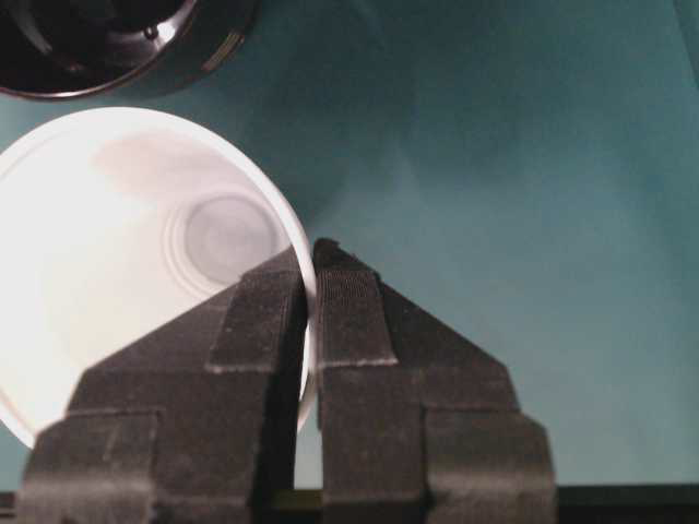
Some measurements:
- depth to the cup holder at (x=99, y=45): 19 cm
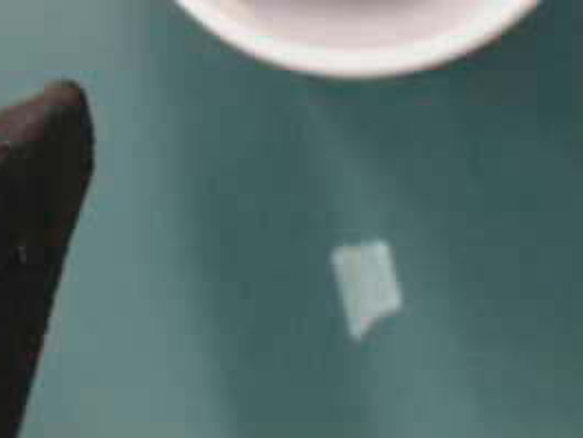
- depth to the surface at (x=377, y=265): 31 cm
